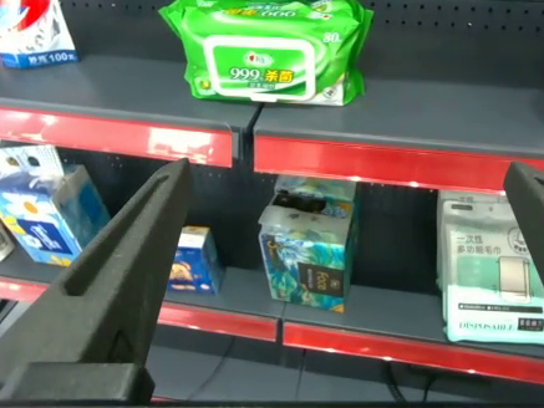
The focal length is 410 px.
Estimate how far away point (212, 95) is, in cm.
46.6
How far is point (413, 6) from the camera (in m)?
0.592
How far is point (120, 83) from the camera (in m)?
0.495
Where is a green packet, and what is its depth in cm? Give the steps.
Pixel: (273, 47)
Endpoints: (183, 44), (358, 53)
Apparent size = sqrt((358 - 183)^2 + (53 - 44)^2) = 175 px
True size: about 18.4 cm
Distance = focal length * true size / apparent size = 410 * 18.4 / 175 = 43.1 cm
